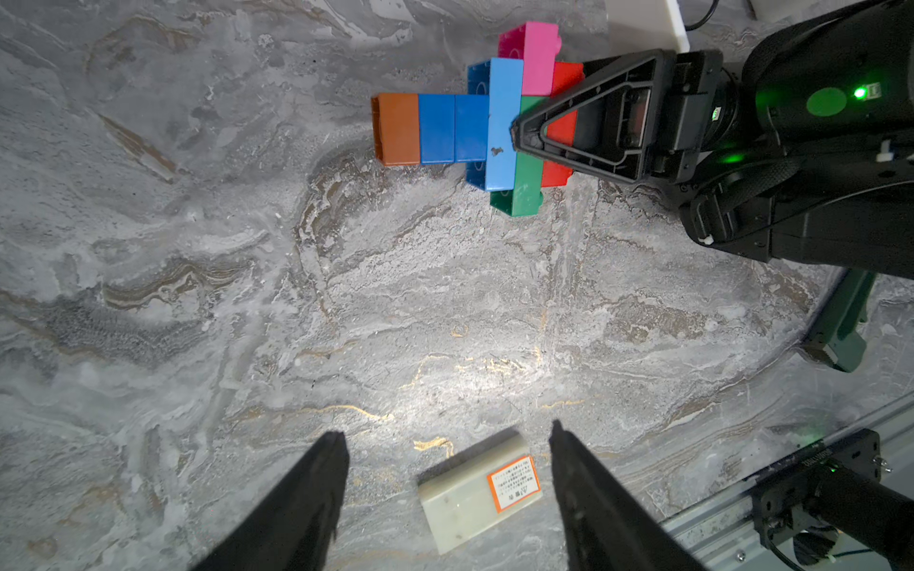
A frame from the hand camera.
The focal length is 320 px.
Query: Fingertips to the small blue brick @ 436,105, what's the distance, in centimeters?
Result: The fingertips are 15.1cm from the small blue brick @ 436,105.
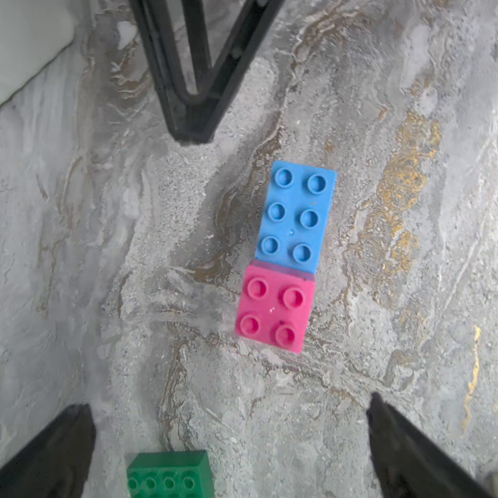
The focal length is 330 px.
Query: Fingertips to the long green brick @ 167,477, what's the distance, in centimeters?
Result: The fingertips are 20.0cm from the long green brick @ 167,477.
